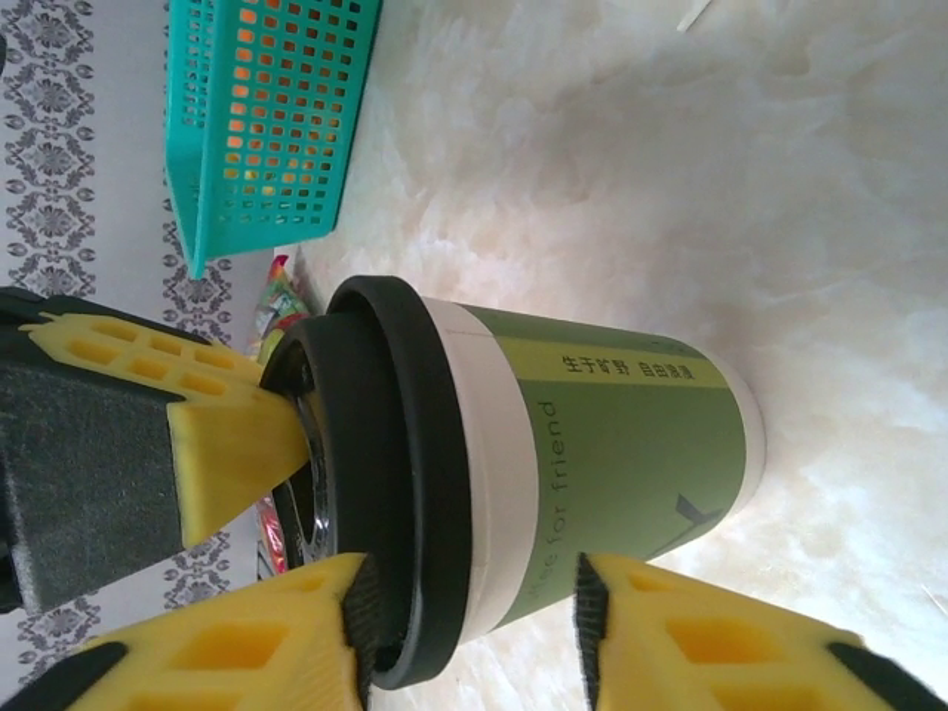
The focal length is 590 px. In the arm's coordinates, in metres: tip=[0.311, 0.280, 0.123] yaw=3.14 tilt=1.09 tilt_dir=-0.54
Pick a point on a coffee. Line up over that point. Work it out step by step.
Coffee: at (608, 445)
Going straight down, the gripper lands at: (837, 498)
Error right in the image ≈ -0.010 m
Error up in the image ≈ 0.018 m
Image right, in the arm's axes = (cos(yaw), sin(yaw)) = (cos(3.14), sin(3.14)) = (-1.000, 0.002)
Image up, in the arm's axes = (-sin(yaw), cos(yaw)) = (-0.002, -1.000)
Move = error right · image right + error up · image up = -0.010 · (-1.000, 0.002) + 0.018 · (-0.002, -1.000) = (0.010, -0.018) m
Target = tip + move = (0.311, 0.280) + (0.010, -0.018) = (0.321, 0.262) m
Distance to move = √(0.010² + (-0.018)²) = 0.021 m
Lined up before moving (within 0.02 m)? 0.021 ≥ 0.02, so no
